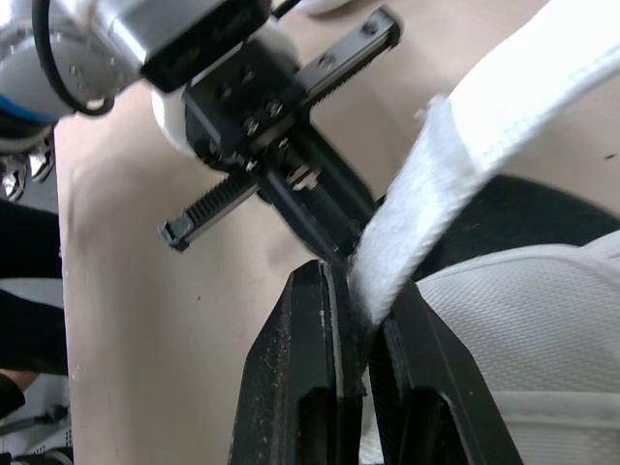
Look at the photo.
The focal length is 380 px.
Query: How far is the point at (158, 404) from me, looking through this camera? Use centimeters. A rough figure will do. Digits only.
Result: 18
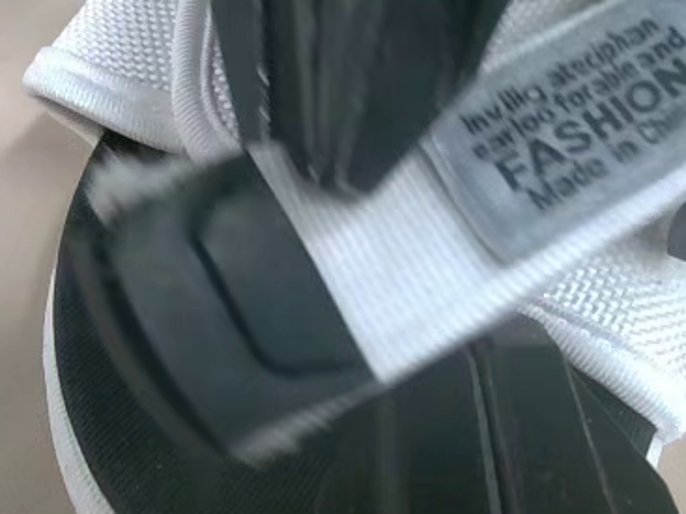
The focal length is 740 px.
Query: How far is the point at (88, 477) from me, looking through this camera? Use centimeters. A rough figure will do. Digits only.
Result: 10
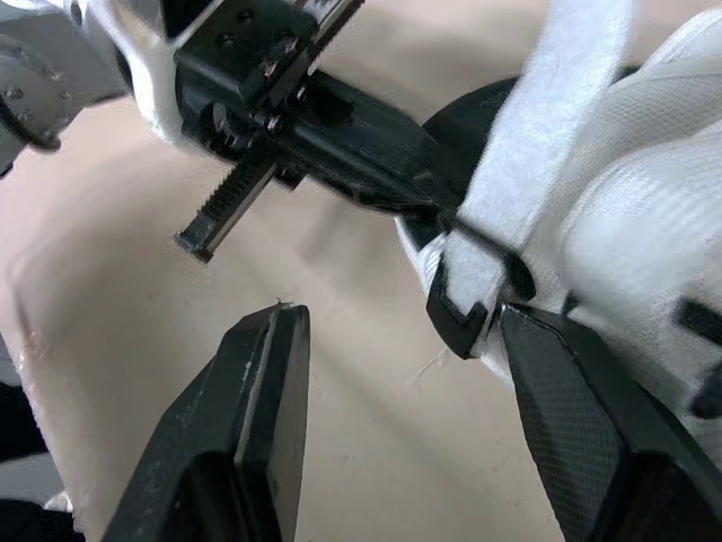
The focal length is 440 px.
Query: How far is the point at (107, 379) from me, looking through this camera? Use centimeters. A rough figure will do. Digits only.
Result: 21
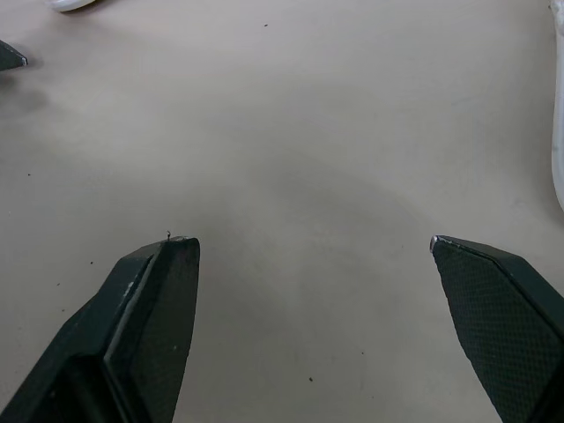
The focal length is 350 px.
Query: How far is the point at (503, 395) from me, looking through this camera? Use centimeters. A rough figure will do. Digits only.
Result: 7
